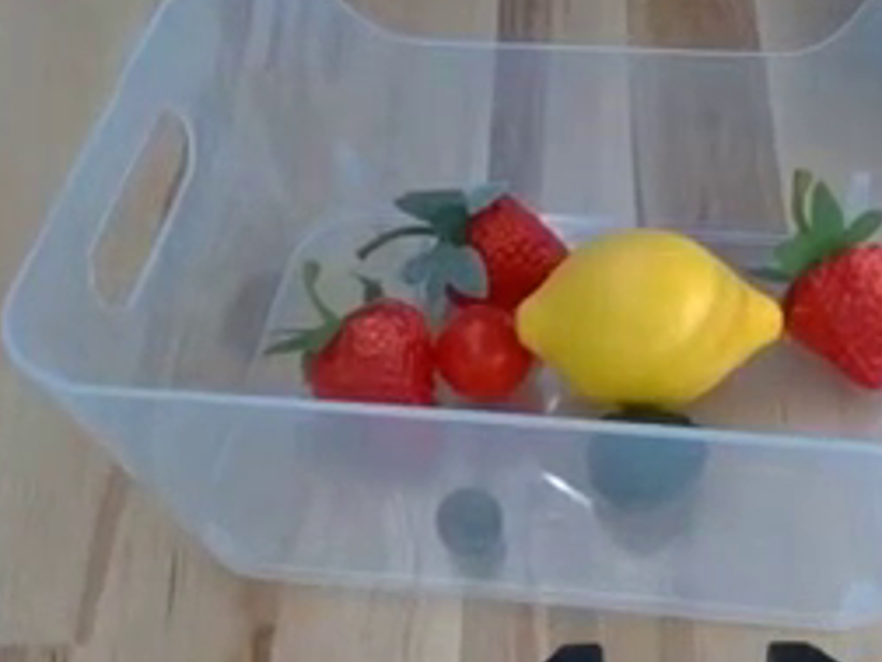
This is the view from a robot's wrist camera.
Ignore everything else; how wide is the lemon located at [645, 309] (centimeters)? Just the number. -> 4.8
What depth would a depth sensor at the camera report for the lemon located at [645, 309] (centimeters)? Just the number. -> 26.7
